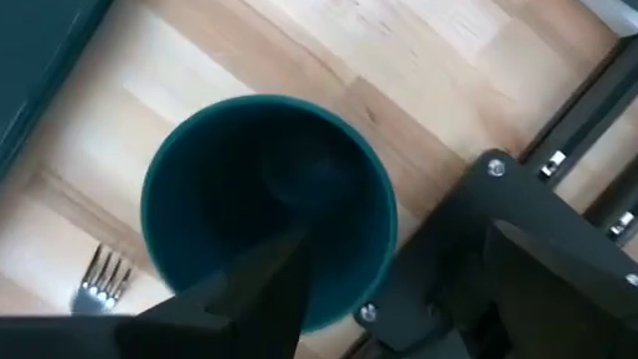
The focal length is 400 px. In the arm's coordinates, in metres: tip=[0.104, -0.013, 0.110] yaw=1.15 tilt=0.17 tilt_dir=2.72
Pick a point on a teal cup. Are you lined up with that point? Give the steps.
Teal cup: pixel (266, 168)
Spot straight below the gripper: (376, 157)
Error right in the image ≈ -0.064 m
Error up in the image ≈ -0.004 m
Image right, in the arm's axes = (cos(yaw), sin(yaw)) = (cos(1.15), sin(1.15)) = (0.408, 0.913)
Image up, in the arm's axes = (-sin(yaw), cos(yaw)) = (-0.913, 0.408)
Move = error right * image right + error up * image up = -0.064 * (0.408, 0.913) + (-0.004) * (-0.913, 0.408) = (-0.022, -0.060) m
Goal = tip + move = (0.104, -0.013) + (-0.022, -0.060) = (0.082, -0.073) m
Distance to move = sqrt((-0.022)^2 + (-0.060)^2) = 0.064 m
Lined up (within 0.02 m)? 0.064 >= 0.02, so no
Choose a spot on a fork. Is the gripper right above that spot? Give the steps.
Fork: pixel (106, 278)
Spot straight below the gripper: (376, 157)
Error right in the image ≈ -0.170 m
Error up in the image ≈ -0.077 m
Image right, in the arm's axes = (cos(yaw), sin(yaw)) = (cos(1.15), sin(1.15)) = (0.408, 0.913)
Image up, in the arm's axes = (-sin(yaw), cos(yaw)) = (-0.913, 0.408)
Move = error right * image right + error up * image up = -0.170 * (0.408, 0.913) + (-0.077) * (-0.913, 0.408) = (0.001, -0.187) m
Goal = tip + move = (0.104, -0.013) + (0.001, -0.187) = (0.105, -0.200) m
Distance to move = sqrt(0.001^2 + (-0.187)^2) = 0.187 m
Lined up (within 0.02 m)? 0.187 >= 0.02, so no
